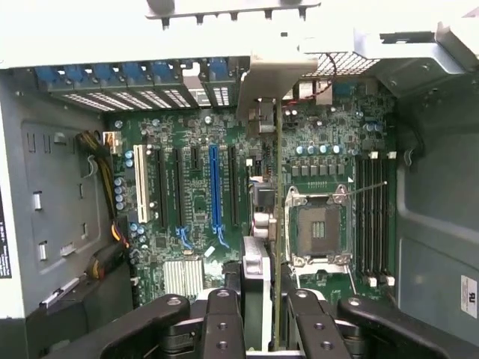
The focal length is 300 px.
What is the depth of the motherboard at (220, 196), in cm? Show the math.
Actual span ≈ 31.3 cm
Edge pixels: (116, 201), (394, 188)
Span in pixels = √((394 - 116)² + (201 - 188)²) = 278 px
Distance from the camera = focal length · actual span / span in pixels = 300 · 31.3 / 278 = 33.8 cm
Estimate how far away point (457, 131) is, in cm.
23.7
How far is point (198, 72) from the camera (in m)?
0.217
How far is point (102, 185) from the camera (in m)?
0.319
